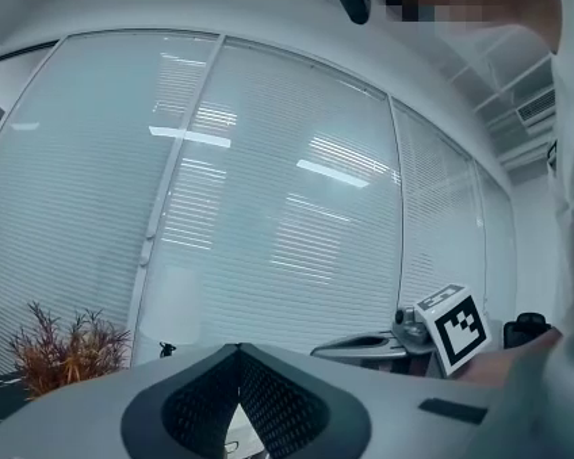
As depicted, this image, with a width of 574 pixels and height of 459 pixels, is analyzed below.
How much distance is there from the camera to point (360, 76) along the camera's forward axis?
3.894 feet

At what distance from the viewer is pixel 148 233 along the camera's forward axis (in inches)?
22.79

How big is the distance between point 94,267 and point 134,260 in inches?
6.25

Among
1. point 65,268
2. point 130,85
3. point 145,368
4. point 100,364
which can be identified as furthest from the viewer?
point 130,85

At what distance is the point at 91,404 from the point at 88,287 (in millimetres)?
761

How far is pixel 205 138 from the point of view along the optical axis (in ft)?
2.42

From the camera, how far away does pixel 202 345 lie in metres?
0.59

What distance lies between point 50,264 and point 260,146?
949 mm

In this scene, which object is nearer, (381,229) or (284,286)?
(284,286)

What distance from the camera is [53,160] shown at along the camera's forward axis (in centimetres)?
48.0

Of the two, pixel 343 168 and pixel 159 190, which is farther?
pixel 343 168

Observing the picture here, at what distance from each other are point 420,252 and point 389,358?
1045 millimetres

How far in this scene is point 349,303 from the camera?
82.3 centimetres

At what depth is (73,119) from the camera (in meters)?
0.54

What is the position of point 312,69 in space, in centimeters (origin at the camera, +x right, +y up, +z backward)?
(18.4, 91.9, -105.9)

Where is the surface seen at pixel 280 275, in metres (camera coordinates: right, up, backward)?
(-0.019, -0.168, -0.739)

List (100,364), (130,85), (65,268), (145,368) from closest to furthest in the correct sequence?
(145,368)
(100,364)
(65,268)
(130,85)

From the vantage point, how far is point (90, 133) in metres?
0.56

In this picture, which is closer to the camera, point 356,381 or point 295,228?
point 356,381

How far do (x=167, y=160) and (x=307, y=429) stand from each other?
2.708ft

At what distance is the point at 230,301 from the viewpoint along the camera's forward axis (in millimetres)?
656

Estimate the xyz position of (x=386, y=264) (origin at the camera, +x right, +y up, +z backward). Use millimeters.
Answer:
(464, -154, -932)

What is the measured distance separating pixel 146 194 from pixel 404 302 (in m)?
1.21
